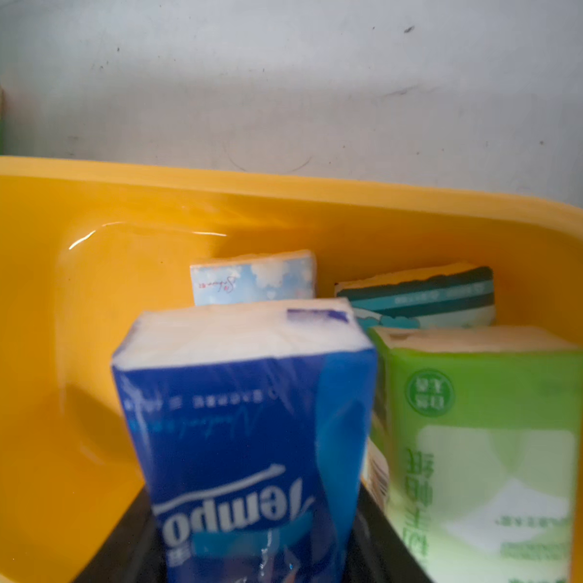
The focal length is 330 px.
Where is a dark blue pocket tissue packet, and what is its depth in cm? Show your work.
Position in the image: (245, 413)
Edge pixels: (131, 440), (366, 440)
Size in pixels = 366 - 131 = 235 px
True size: about 4.1 cm
Distance from the camera = focal length * true size / size in pixels = 330 * 4.1 / 235 = 5.8 cm
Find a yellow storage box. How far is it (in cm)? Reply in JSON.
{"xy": [2, 352], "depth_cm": 16.0}
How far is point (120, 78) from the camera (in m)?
0.158
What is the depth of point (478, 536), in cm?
9.3
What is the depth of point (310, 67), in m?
0.138
